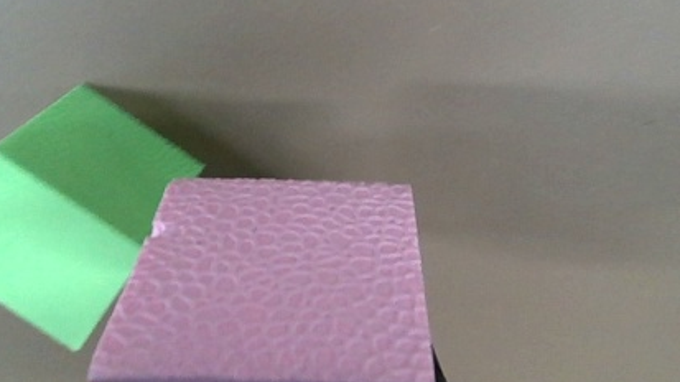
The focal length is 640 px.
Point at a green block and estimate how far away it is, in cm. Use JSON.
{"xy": [53, 219], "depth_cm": 21.4}
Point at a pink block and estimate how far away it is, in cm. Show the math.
Location: (262, 363)
Opposite edges: (101, 341), (428, 341)
Size in the image = 428 - 101 = 327 px
Actual size ≈ 5.9 cm
Distance from the camera = focal length · actual size / size in the image = 640 · 5.9 / 327 = 11.5 cm
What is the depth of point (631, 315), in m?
0.264
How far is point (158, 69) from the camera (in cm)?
25.4
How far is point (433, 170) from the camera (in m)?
0.252
